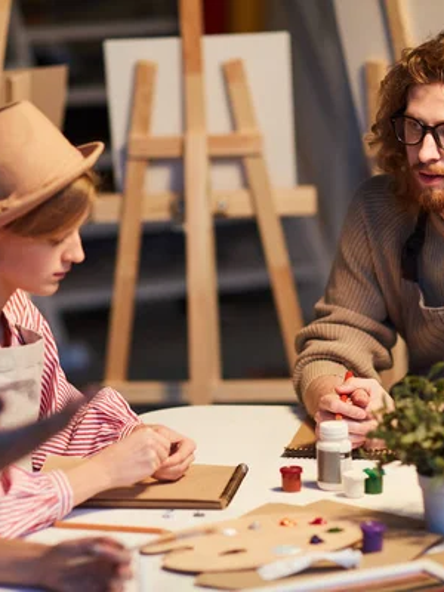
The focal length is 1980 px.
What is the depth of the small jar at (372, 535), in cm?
202.4
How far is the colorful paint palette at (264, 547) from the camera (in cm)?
203.4
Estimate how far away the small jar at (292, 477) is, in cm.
222.1
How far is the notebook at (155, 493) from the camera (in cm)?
220.9
